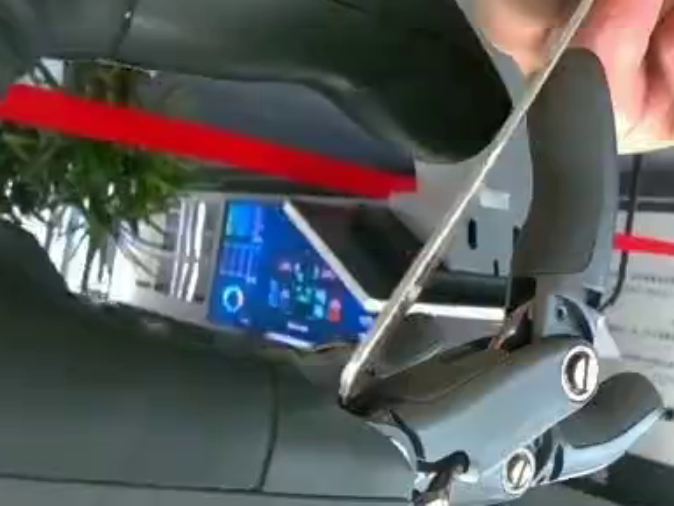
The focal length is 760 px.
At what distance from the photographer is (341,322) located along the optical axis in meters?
5.930

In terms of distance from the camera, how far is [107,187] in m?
2.656

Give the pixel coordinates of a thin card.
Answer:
(448, 224)

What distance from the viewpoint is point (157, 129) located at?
111.0cm

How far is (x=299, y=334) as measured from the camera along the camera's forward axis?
20.317ft

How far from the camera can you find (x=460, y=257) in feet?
3.725
